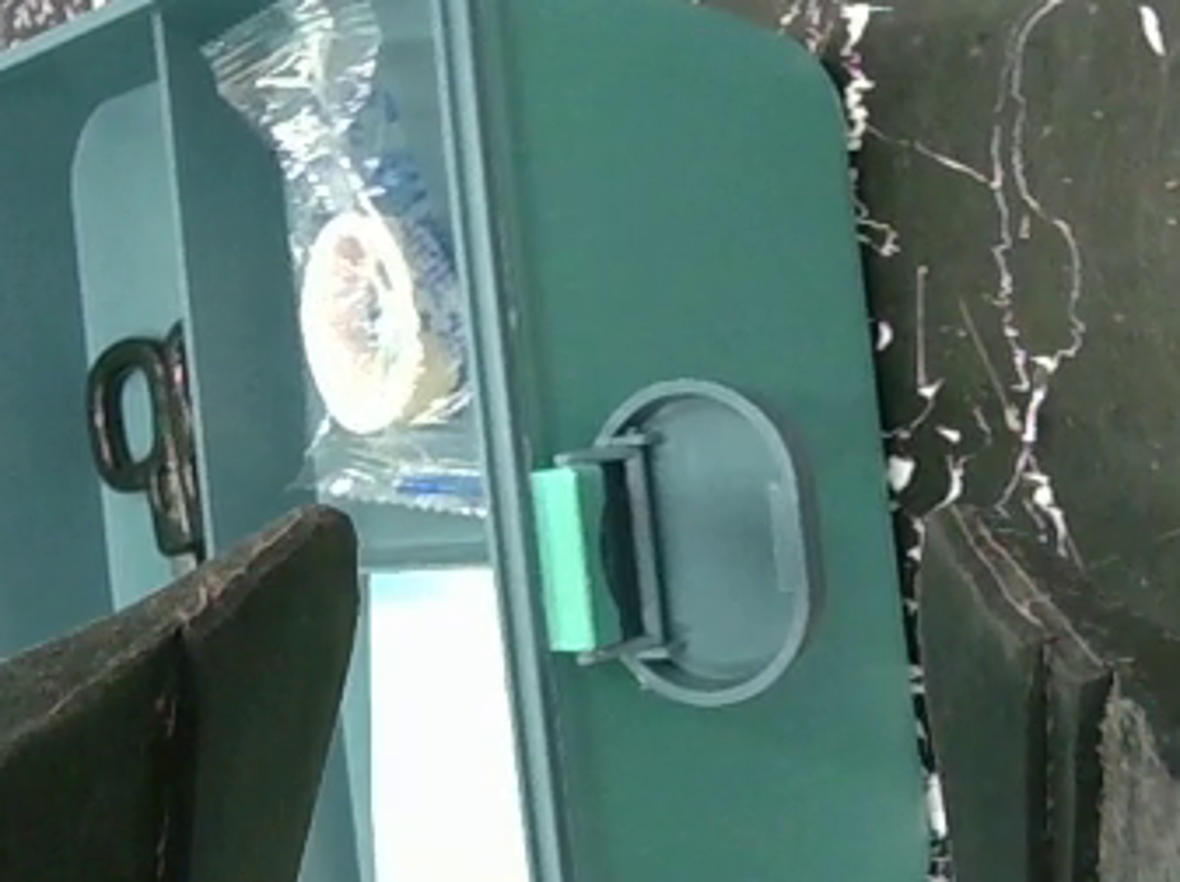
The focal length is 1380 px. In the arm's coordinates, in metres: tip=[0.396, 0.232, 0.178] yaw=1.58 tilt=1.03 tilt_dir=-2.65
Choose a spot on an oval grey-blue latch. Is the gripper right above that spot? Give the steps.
Oval grey-blue latch: pixel (674, 530)
Spot straight below the gripper: (1135, 448)
Offset right in the image: about -0.037 m
Offset up in the image: about -0.008 m
Image right, in the arm's axes = (cos(yaw), sin(yaw)) = (cos(1.58), sin(1.58)) = (-0.009, 1.000)
Image up, in the arm's axes = (-sin(yaw), cos(yaw)) = (-1.000, -0.009)
Move = offset right * image right + offset up * image up = -0.037 * (-0.009, 1.000) + (-0.008) * (-1.000, -0.009) = (0.008, -0.037) m
Goal = tip + move = (0.396, 0.232) + (0.008, -0.037) = (0.404, 0.195) m
Length of the move = sqrt(0.008^2 + (-0.037)^2) = 0.038 m
Lined up (within 0.02 m)? 0.038 >= 0.02, so no
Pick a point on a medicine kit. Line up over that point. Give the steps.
Medicine kit: pixel (414, 222)
Spot straight below the gripper: (1135, 448)
Offset right in the image: about -0.080 m
Offset up in the image: about 0.041 m
Image right, in the arm's axes = (cos(yaw), sin(yaw)) = (cos(1.58), sin(1.58)) = (-0.009, 1.000)
Image up, in the arm's axes = (-sin(yaw), cos(yaw)) = (-1.000, -0.009)
Move = offset right * image right + offset up * image up = -0.080 * (-0.009, 1.000) + 0.041 * (-1.000, -0.009) = (-0.040, -0.080) m
Goal = tip + move = (0.396, 0.232) + (-0.040, -0.080) = (0.356, 0.152) m
Length of the move = sqrt((-0.040)^2 + (-0.080)^2) = 0.089 m
Lined up to begin with (within 0.02 m)? 0.089 >= 0.02, so no
